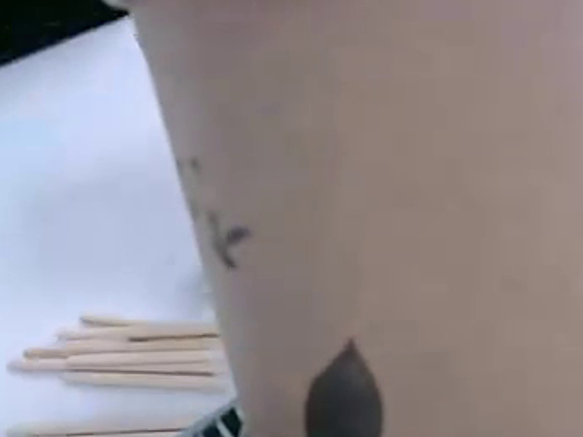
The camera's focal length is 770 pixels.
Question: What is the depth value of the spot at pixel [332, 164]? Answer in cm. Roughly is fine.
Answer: Somewhere near 7 centimetres.

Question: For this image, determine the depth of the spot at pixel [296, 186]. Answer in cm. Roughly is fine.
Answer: 8 centimetres.

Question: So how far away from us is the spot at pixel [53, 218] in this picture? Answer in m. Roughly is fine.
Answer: Somewhere near 0.41 metres.

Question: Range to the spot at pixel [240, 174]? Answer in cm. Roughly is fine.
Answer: Approximately 8 centimetres.

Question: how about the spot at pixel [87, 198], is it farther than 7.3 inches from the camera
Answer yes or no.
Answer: Yes

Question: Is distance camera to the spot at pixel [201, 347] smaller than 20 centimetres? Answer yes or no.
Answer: No

